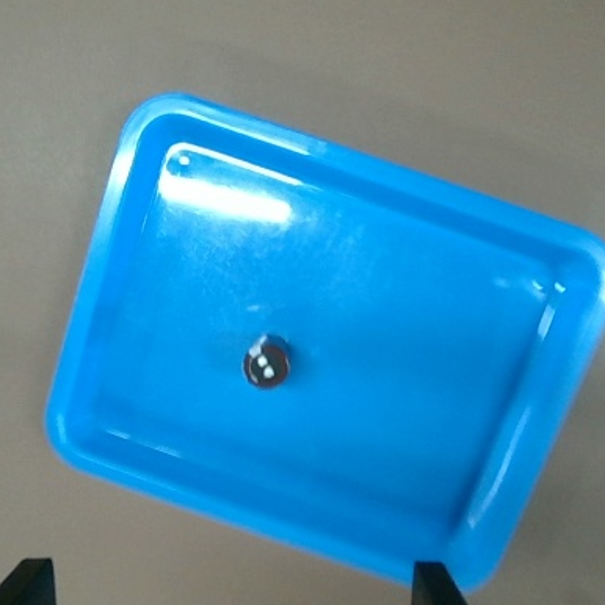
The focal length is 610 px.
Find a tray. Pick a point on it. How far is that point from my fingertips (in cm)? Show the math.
Where the fingertips would meet: at (233, 595), depth ≈ 16.4 cm
Tray: at (159, 455), depth ≈ 44.8 cm
Forward = object depth − fingertip depth = 44.8 − 16.4 = 28.4 cm
Right of the fingertips ≈ -7.2 cm
Down from the fingertips ≈ 0.4 cm
Straight-line distance = √(forward² + right² + down²) = √(28.4² + (-7.2)² + 0.4²) = 29.3 cm
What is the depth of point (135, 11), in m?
0.402
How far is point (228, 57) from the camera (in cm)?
40.3
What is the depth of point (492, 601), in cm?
45.9
